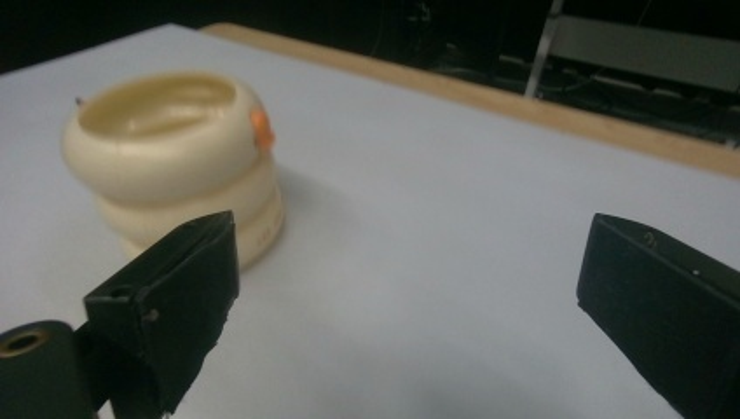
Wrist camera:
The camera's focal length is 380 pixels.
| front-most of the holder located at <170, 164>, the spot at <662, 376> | spot at <662, 376> |
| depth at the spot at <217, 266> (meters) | 0.08 |
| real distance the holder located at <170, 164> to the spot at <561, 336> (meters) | 0.22 |
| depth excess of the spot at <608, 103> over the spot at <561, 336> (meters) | 1.54 |
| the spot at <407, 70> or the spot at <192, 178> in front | spot at <192, 178> |
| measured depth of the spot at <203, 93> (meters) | 0.23 |
